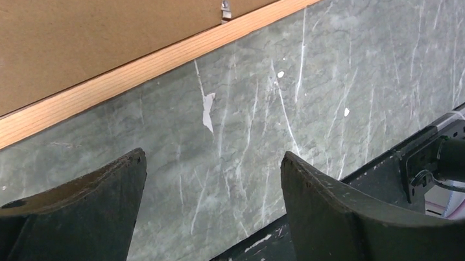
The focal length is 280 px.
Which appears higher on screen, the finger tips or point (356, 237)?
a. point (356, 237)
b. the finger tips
b
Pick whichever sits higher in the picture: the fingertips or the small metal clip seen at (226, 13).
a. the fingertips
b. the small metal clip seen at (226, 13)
b
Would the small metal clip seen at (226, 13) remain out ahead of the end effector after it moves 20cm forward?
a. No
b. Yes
a
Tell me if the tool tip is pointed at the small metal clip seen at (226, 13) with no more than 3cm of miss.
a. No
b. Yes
b
